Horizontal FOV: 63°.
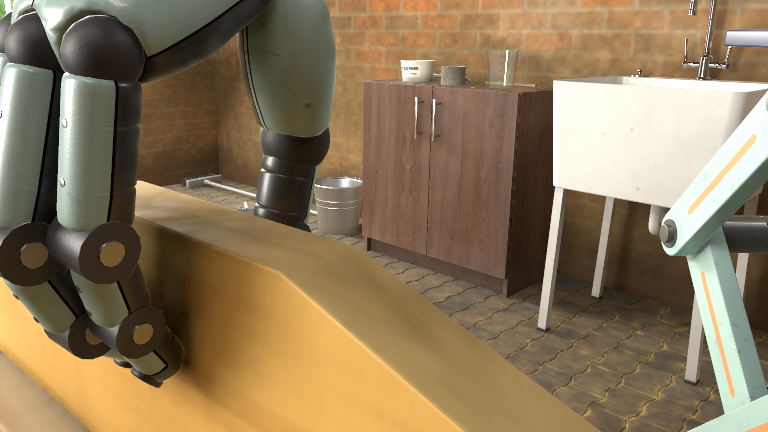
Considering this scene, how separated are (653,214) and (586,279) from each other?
2.152ft

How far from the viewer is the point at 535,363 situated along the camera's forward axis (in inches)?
78.39

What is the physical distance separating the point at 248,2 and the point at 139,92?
0.121 ft

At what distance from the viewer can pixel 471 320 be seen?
2291 mm

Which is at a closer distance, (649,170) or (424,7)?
(649,170)

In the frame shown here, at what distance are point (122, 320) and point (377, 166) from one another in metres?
2.688

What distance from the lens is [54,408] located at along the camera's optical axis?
0.858 feet

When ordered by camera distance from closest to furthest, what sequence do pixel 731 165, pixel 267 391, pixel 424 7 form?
pixel 267 391
pixel 731 165
pixel 424 7

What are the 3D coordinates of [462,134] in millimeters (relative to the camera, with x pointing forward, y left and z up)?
(2475, -307, 319)

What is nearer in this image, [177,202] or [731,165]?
[177,202]

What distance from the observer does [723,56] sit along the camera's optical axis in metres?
2.170

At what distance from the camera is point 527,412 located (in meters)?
0.124

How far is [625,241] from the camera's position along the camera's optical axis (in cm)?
253.4

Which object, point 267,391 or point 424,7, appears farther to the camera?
point 424,7

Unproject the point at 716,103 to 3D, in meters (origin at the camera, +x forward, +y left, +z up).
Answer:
(1.664, -0.875, 0.296)

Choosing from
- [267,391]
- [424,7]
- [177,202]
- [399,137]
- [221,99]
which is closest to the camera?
[267,391]

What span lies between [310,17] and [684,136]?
1789 mm

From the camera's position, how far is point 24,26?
14.5 centimetres

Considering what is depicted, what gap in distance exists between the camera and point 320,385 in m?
0.141

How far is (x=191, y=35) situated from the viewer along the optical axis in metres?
0.148

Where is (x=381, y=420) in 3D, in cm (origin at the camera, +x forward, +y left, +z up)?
(13.0, 0.1, -4.2)

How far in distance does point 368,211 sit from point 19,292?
2.773 metres

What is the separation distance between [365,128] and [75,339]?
2.711m
